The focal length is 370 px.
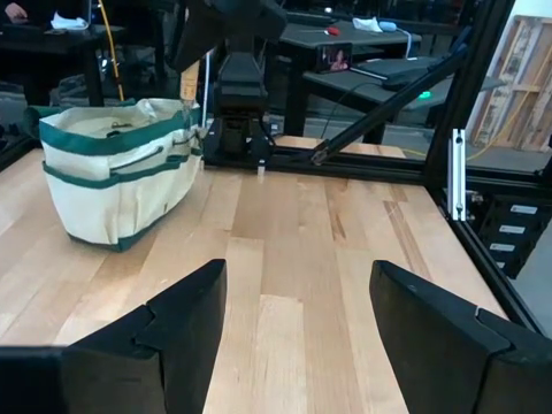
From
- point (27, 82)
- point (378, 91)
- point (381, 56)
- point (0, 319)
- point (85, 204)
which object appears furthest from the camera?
point (27, 82)

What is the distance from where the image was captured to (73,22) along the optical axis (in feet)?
6.80

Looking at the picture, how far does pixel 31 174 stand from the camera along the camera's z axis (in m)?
0.58

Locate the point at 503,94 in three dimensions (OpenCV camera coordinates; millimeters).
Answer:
(1945, -962, 3247)

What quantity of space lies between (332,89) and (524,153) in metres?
3.11

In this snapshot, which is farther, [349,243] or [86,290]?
[349,243]

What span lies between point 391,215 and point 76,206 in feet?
1.47

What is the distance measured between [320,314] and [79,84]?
7.530ft

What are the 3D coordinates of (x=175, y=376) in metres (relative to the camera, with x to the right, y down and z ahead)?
(-0.017, 0.029, 0.063)

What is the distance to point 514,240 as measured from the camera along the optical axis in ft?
2.39

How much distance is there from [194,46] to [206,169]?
0.32 meters

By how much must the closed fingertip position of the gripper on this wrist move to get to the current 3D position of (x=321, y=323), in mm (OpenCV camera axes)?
(41, 103, 283)

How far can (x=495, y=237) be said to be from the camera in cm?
72.8

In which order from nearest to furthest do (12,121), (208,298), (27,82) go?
(208,298)
(27,82)
(12,121)

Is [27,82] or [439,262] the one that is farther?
[27,82]

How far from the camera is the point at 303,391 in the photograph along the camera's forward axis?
325 mm

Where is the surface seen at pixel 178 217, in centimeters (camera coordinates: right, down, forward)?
(-13.9, 1.6, 52.7)

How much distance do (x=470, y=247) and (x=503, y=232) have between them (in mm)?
240

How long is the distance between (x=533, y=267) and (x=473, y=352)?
2273 millimetres

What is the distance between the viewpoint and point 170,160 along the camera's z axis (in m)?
0.46

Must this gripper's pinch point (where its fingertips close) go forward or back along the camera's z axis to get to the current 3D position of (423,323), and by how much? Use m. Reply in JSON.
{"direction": "back", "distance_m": 0.032}

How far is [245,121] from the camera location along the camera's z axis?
2.092 feet

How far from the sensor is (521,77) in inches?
124.75

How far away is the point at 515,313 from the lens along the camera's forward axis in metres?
0.43

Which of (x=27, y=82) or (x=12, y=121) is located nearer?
(x=27, y=82)

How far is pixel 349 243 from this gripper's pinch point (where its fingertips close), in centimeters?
42.1

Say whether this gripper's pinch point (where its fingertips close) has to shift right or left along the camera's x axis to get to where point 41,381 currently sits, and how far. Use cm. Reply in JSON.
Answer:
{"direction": "left", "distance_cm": 2.9}
